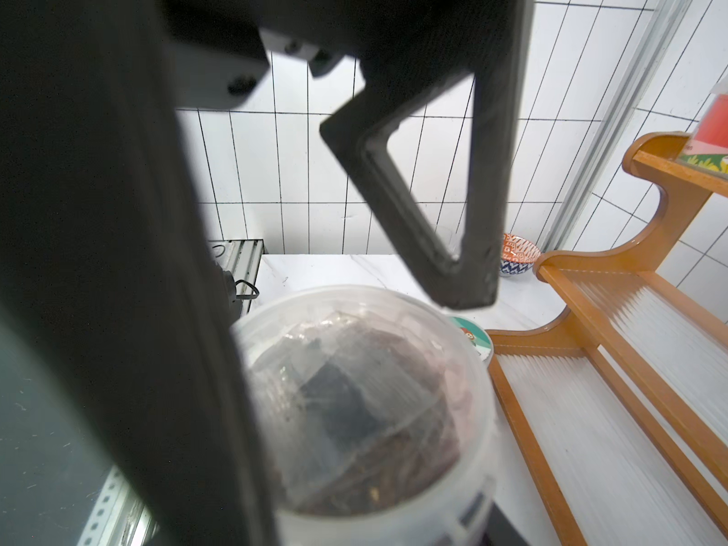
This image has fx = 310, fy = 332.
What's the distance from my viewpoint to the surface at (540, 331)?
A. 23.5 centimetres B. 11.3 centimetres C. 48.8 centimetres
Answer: C.
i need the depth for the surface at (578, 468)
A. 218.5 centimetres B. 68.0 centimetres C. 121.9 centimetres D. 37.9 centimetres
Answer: D.
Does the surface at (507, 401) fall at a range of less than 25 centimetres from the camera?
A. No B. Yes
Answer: A.
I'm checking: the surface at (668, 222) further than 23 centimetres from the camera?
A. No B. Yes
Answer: B.
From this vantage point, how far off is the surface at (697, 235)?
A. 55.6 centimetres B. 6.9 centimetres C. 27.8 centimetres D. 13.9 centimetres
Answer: A.
